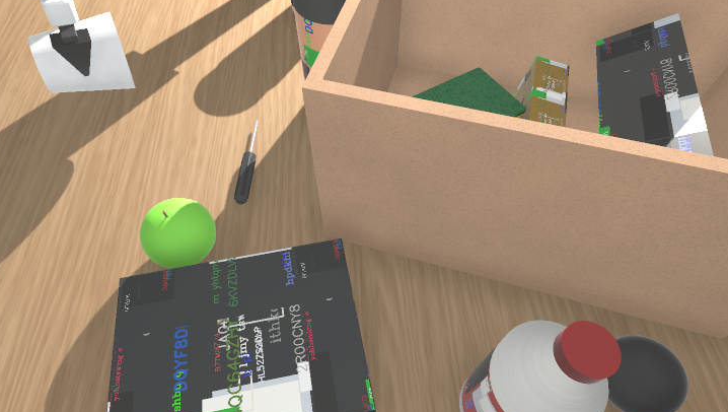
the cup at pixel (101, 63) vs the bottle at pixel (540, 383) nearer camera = the bottle
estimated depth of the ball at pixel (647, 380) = 36.2 centimetres
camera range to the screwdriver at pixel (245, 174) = 52.6 centimetres
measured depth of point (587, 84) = 58.6 centimetres
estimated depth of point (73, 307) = 45.8 centimetres
